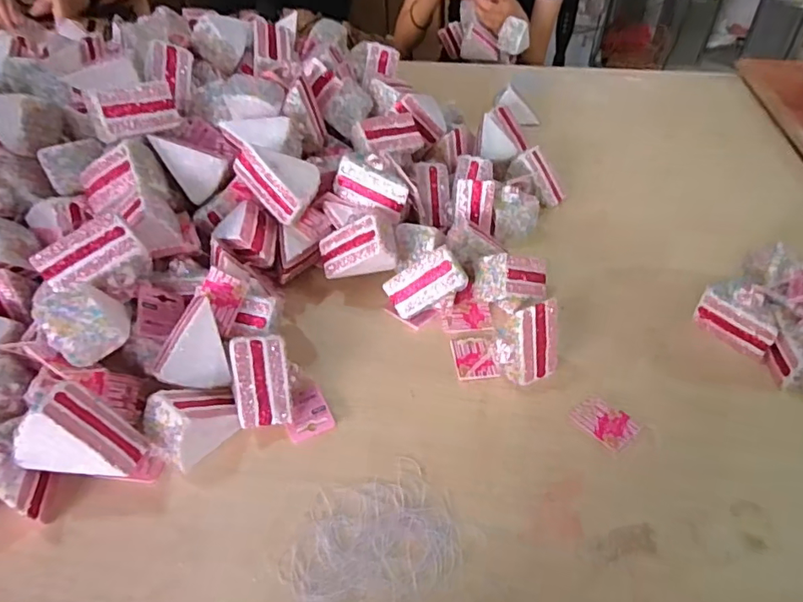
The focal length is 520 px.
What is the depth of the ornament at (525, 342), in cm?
52.0
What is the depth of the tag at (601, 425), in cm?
50.7
